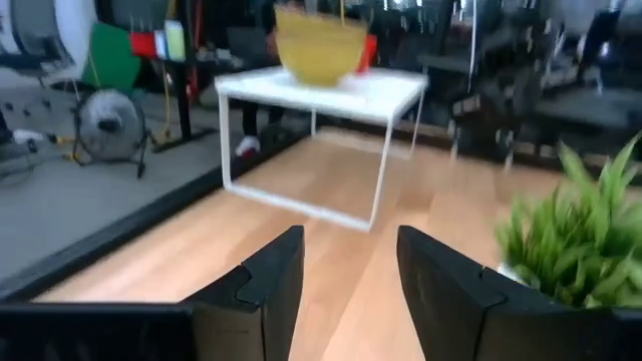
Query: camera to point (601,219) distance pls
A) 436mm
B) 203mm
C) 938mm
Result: B
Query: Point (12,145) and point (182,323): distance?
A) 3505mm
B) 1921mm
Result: A
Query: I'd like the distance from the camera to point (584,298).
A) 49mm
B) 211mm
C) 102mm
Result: B
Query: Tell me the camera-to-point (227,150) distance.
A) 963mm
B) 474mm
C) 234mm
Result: B
